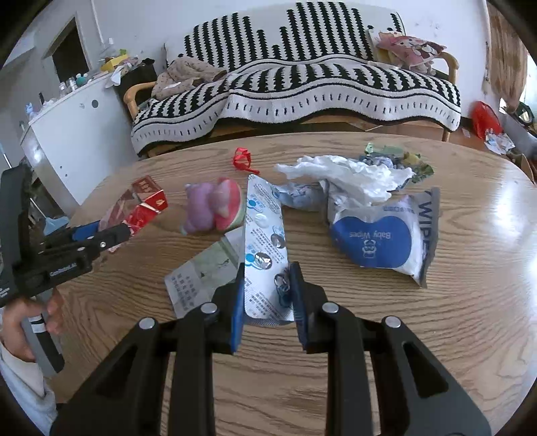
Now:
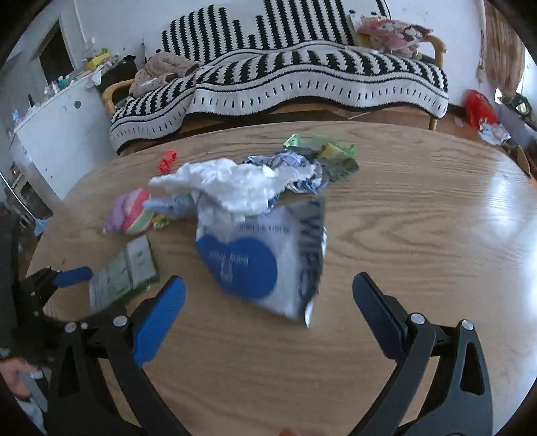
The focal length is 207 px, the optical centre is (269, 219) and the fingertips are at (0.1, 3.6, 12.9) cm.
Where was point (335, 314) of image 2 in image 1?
[435, 277]
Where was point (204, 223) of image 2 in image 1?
[344, 207]
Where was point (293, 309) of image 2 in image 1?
[418, 270]
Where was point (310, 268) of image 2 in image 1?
[426, 239]
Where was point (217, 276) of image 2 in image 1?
[355, 253]
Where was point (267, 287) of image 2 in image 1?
[405, 255]
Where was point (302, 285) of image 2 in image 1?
[423, 252]
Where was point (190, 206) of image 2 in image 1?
[311, 194]
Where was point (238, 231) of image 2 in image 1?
[382, 212]
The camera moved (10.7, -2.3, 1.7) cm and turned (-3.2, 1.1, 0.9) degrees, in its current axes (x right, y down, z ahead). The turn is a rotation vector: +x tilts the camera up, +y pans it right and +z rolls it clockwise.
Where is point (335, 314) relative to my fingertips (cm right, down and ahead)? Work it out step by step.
Match in image 1: (435, 277)
Lens distortion: too large to triangulate
Estimated depth ≈ 13.0 cm
Right of the camera ≈ 4.7 cm
Down from the camera ≈ 6.7 cm
Offset = (right, down, depth) − fingertips = (4.7, 6.7, 13.0) − (0.1, 3.6, 12.9) = (4.6, 3.1, 0.1) cm
Between the fingers? no
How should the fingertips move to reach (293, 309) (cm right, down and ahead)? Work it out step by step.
Match in image 1: (418, 270)
Lens distortion: too large to triangulate
Estimated depth ≈ 12.1 cm
Right of the camera ≈ 1.5 cm
Down from the camera ≈ 5.6 cm
Offset = (right, down, depth) − fingertips = (1.5, 5.6, 12.1) − (0.1, 3.6, 12.9) = (1.4, 2.0, -0.8) cm
Between the fingers? maybe
